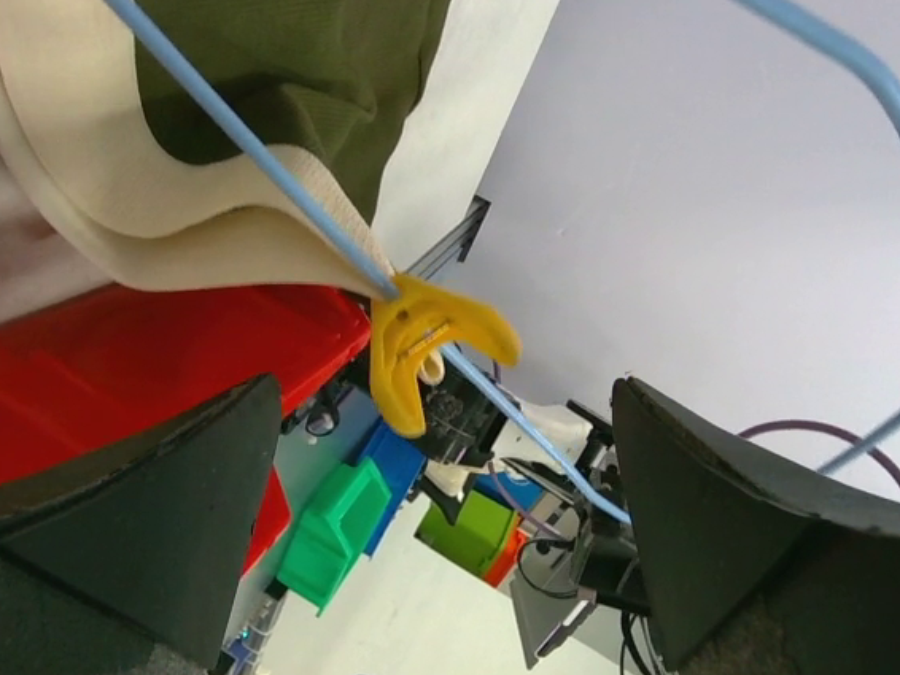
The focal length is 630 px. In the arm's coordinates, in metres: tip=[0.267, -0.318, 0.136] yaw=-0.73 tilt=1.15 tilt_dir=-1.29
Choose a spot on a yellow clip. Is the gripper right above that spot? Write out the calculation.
Yellow clip: at (428, 316)
Spot straight below the gripper: (129, 212)
Offset right in the image ≈ 0.012 m
Offset up in the image ≈ 0.003 m
Image right, in the arm's axes = (cos(yaw), sin(yaw)) = (cos(-0.73), sin(-0.73)) = (0.745, -0.667)
Image up, in the arm's axes = (-sin(yaw), cos(yaw)) = (0.667, 0.745)
Move = offset right × image right + offset up × image up = 0.012 × (0.745, -0.667) + 0.003 × (0.667, 0.745) = (0.011, -0.006) m
Target = tip + move = (0.267, -0.318) + (0.011, -0.006) = (0.278, -0.324) m
Length of the move = √(0.011² + (-0.006)²) = 0.013 m
Lined up (within 0.02 m)? 0.013 < 0.02, so yes
